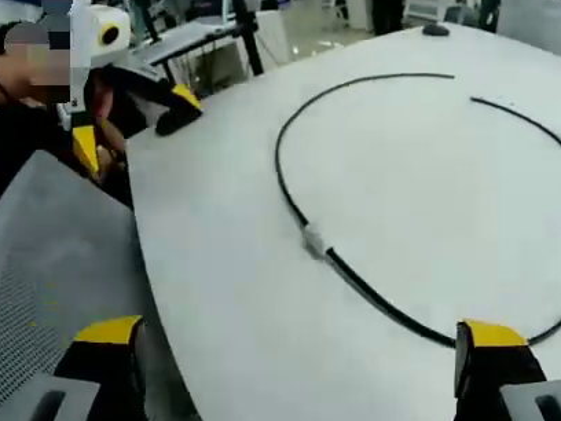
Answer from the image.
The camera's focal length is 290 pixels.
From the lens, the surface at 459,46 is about 61.0 centimeters away.
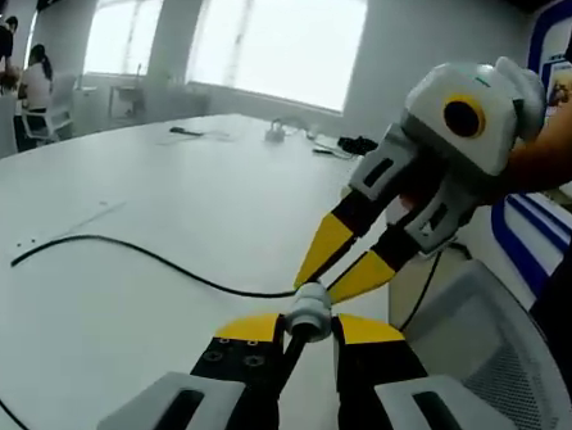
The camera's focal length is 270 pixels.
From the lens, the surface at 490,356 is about 20.8 centimeters away.
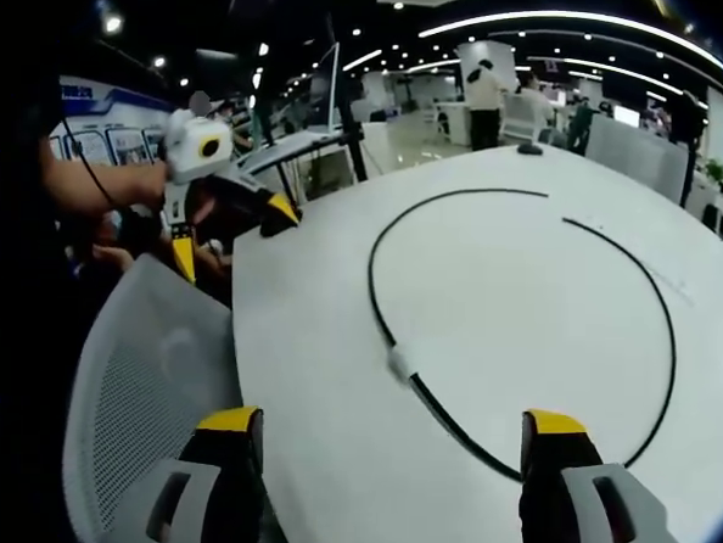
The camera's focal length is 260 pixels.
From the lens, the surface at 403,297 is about 29.4 centimeters away.
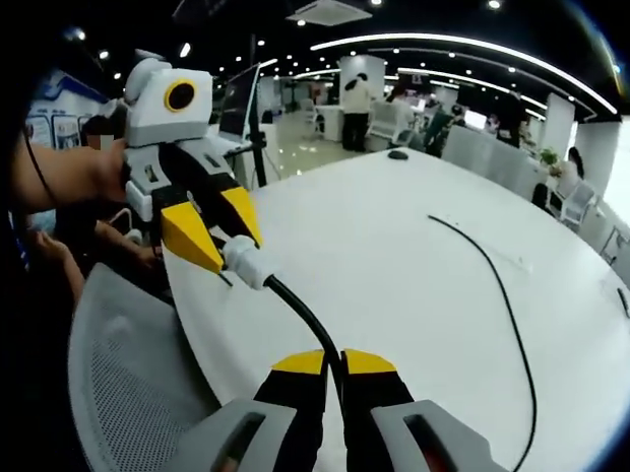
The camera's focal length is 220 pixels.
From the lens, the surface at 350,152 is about 357.1 centimeters away.
